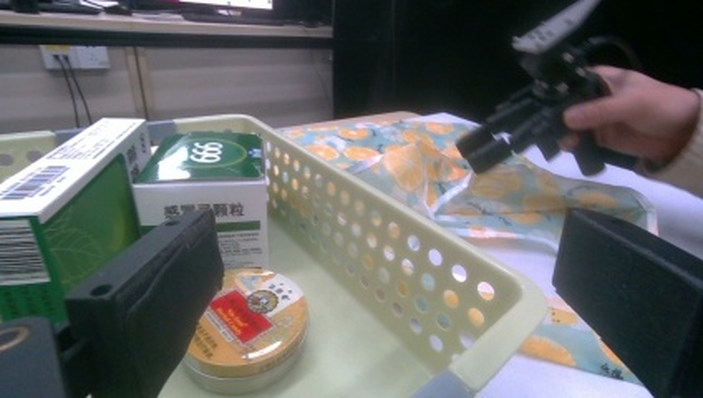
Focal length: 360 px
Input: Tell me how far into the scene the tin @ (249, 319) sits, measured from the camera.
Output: Close to 194 mm.
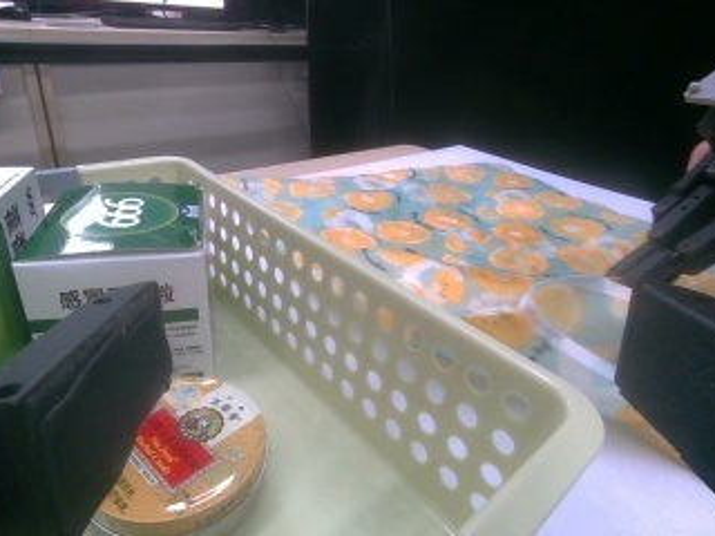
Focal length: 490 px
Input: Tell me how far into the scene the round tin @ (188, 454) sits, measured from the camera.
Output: Close to 180 mm.
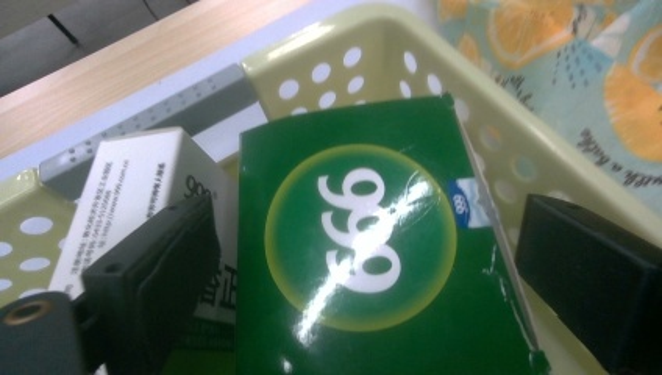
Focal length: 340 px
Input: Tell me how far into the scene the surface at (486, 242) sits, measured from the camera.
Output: Close to 92 mm.
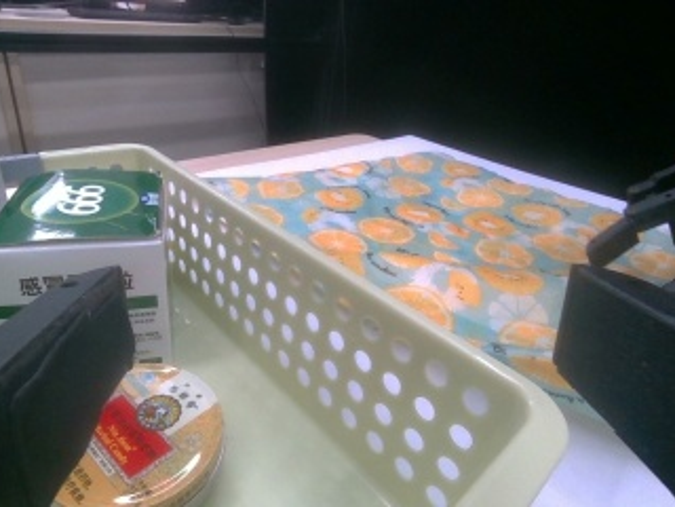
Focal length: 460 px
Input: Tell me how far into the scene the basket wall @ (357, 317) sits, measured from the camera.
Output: Close to 180 mm.
